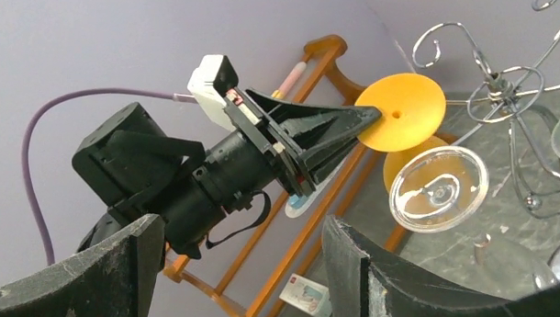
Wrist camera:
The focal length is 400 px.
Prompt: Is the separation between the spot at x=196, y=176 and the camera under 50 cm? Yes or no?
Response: yes

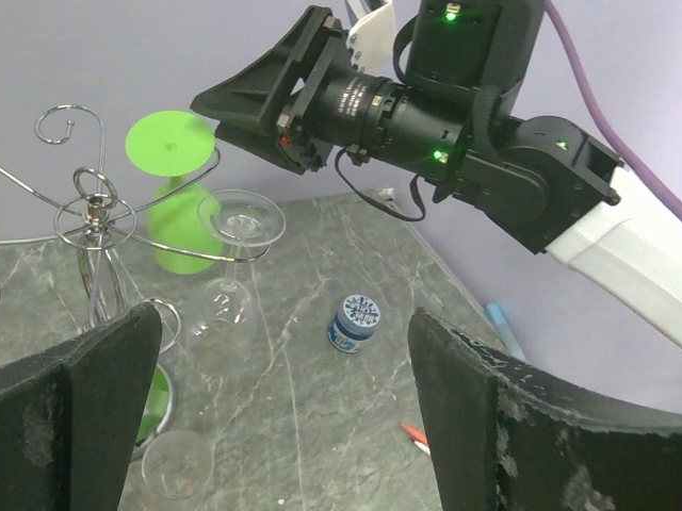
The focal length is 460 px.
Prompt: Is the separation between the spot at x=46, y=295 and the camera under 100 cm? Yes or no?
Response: yes

